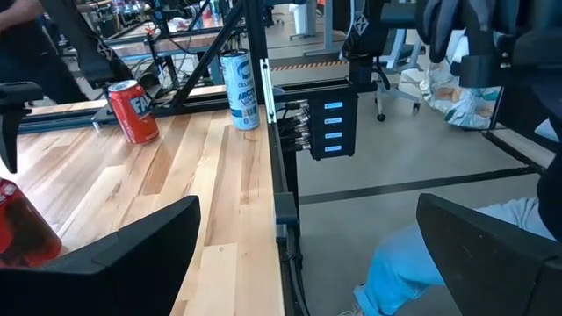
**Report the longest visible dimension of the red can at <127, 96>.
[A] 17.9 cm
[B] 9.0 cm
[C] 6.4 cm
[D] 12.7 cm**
D

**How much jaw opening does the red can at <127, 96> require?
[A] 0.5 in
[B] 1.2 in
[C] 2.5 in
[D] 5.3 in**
C

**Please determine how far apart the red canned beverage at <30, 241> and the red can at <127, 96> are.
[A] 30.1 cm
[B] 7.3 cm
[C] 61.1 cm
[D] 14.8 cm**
A

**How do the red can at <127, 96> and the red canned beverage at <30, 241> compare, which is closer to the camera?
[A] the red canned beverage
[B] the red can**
A

